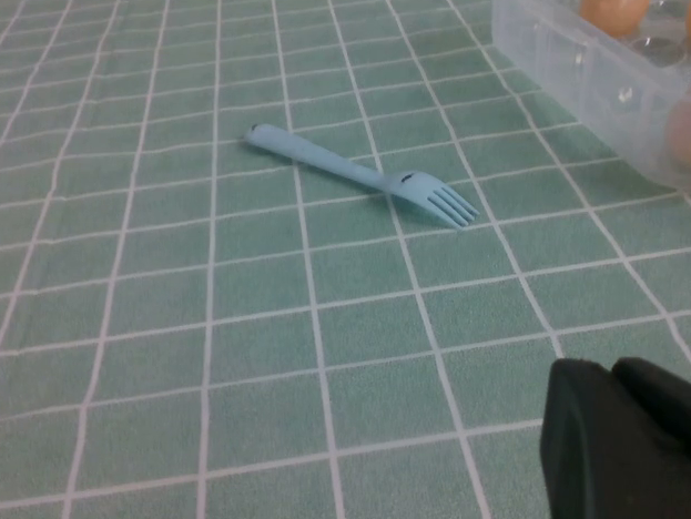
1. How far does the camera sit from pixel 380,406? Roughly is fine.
25 cm
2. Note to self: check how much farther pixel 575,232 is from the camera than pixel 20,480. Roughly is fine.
9 cm
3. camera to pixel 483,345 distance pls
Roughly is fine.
27 cm
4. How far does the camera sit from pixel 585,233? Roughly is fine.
33 cm
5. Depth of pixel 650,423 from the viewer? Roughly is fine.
9 cm
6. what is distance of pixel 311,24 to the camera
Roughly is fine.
55 cm
